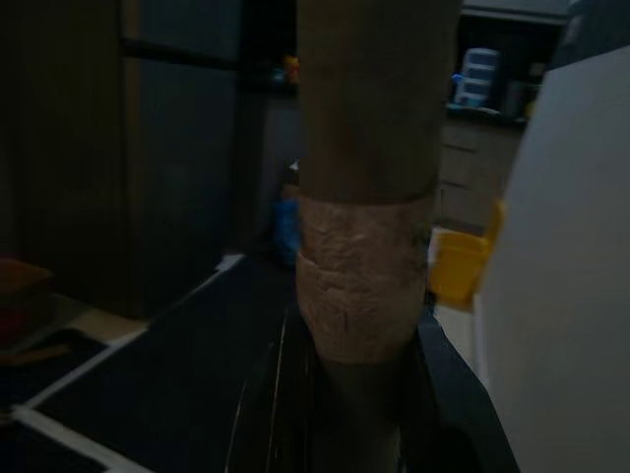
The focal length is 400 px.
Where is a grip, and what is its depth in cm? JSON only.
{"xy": [364, 286], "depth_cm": 6.6}
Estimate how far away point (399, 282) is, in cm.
6.6
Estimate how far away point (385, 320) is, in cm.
6.8
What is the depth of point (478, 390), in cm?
6.8
